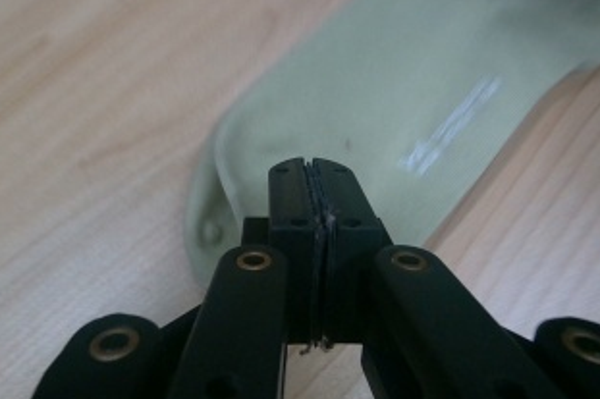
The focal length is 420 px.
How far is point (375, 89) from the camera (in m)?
0.15
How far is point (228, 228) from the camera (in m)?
0.13
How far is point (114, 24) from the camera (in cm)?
17.5
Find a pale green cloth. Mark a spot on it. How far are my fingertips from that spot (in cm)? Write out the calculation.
Where the fingertips would meet: at (306, 205), depth ≈ 11.2 cm
Pale green cloth: at (400, 97), depth ≈ 15.1 cm
Forward = object depth − fingertip depth = 15.1 − 11.2 = 3.9 cm
Right of the fingertips ≈ 3.8 cm
Down from the fingertips ≈ -3.7 cm
Distance = √(forward² + right² + down²) = √(3.9² + 3.8² + (-3.7)²) = 6.6 cm
